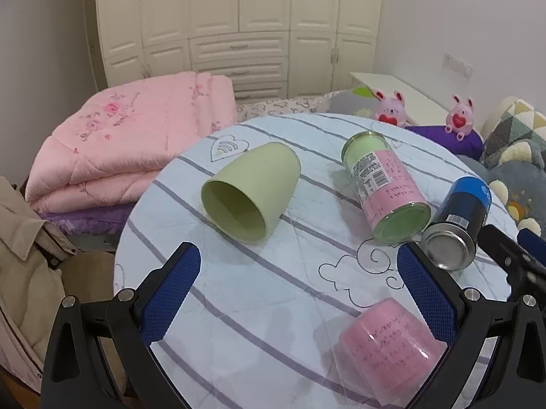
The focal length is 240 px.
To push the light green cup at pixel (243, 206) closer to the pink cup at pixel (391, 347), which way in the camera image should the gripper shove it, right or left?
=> right
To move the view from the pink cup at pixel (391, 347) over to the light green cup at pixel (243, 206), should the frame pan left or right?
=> left
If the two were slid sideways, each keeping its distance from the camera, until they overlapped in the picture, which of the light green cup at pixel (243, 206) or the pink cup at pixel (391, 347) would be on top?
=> the pink cup
